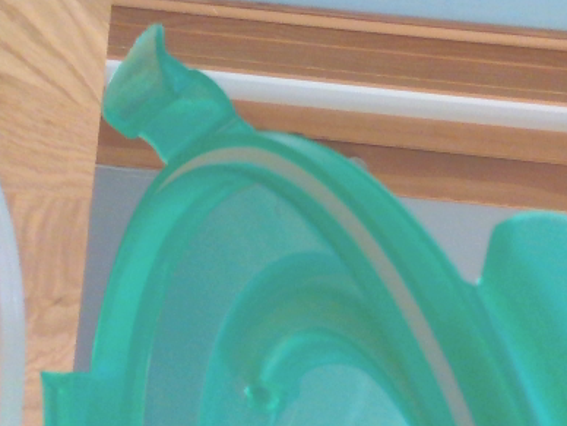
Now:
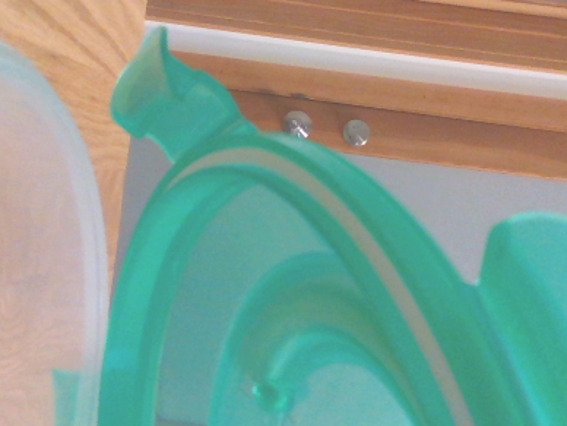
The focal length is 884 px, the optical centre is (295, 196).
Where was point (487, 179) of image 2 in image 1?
[487, 213]
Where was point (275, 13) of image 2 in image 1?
[267, 53]
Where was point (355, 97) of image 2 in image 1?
[351, 134]
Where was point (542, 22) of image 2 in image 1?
[535, 54]
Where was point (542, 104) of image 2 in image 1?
[540, 137]
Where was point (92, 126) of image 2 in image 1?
[48, 150]
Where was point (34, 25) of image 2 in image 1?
out of view
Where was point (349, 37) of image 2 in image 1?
[343, 74]
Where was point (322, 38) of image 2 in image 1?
[315, 76]
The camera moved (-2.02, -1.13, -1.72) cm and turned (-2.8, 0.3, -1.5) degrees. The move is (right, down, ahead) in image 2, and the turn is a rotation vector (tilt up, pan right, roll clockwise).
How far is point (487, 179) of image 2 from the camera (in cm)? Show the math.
Same point in image 1: (487, 213)
Lens distortion: small
Without the rotation = (487, 213) rotated by (2.8, -0.3, 1.5) degrees = (482, 175)
Disparity in x = 482 - 487 = -5 px, too small to triangulate
Depth by eye: about 264.0 cm
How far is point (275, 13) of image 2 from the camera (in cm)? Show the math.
Same point in image 1: (267, 53)
Lens distortion: small
Without the rotation = (267, 53) rotated by (2.8, -0.3, 1.5) degrees = (266, 8)
Disparity in x = 266 - 275 = -9 px, too small to triangulate
Depth by eye: about 209.1 cm
